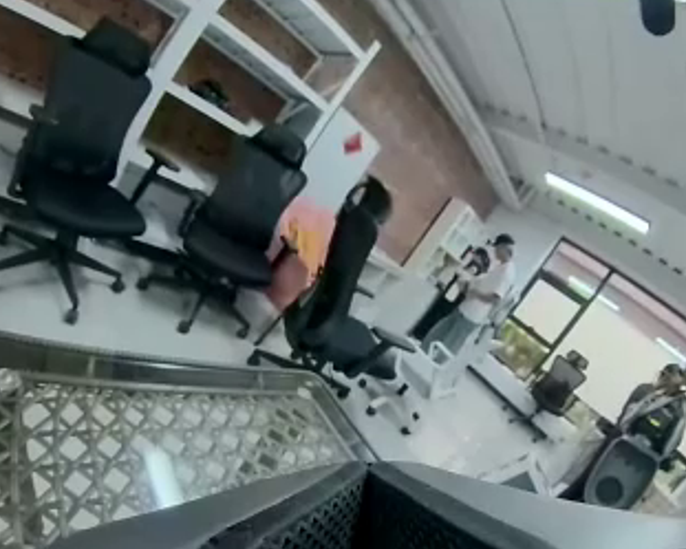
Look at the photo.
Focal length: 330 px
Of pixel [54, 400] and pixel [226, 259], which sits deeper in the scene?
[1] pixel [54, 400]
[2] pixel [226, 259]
[2] pixel [226, 259]
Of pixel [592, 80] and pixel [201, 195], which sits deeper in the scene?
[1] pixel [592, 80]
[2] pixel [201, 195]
[1] pixel [592, 80]
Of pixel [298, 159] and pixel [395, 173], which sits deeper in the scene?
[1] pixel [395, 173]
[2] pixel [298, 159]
[1] pixel [395, 173]
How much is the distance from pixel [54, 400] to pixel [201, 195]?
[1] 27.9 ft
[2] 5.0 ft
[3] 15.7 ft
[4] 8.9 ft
[2] 5.0 ft
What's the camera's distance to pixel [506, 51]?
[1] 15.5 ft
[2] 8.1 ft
[2] 8.1 ft
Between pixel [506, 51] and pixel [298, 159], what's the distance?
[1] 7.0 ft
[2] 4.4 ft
[1] 7.0 ft
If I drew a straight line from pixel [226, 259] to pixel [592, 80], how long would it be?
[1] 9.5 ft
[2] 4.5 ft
[1] 9.5 ft
